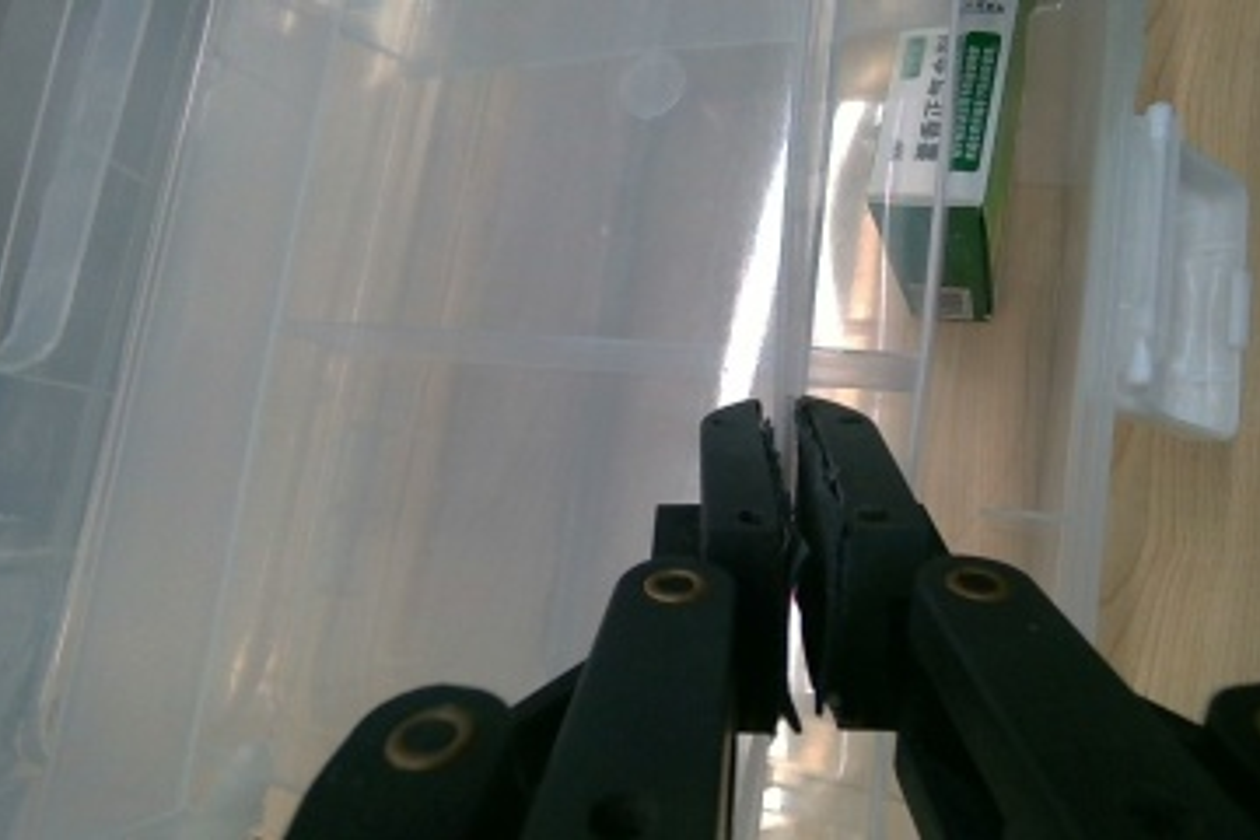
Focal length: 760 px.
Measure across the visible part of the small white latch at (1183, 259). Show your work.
Actual span ≈ 6.9 cm
Edge pixels: (1183, 145), (1183, 432)
Span in the image = 432 - 145 = 287 px
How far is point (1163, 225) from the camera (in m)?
0.158
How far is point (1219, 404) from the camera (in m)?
0.186
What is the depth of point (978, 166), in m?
0.178
